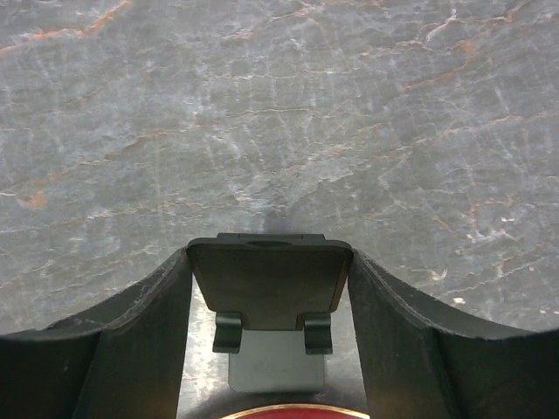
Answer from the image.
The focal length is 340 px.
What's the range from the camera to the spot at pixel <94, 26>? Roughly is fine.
approximately 0.30 m
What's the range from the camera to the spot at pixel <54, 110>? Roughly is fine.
approximately 0.29 m
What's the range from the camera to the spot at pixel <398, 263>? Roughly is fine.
approximately 0.27 m
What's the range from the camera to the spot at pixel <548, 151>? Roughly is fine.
approximately 0.28 m
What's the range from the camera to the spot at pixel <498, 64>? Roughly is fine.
approximately 0.29 m
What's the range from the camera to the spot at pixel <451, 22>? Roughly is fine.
approximately 0.30 m
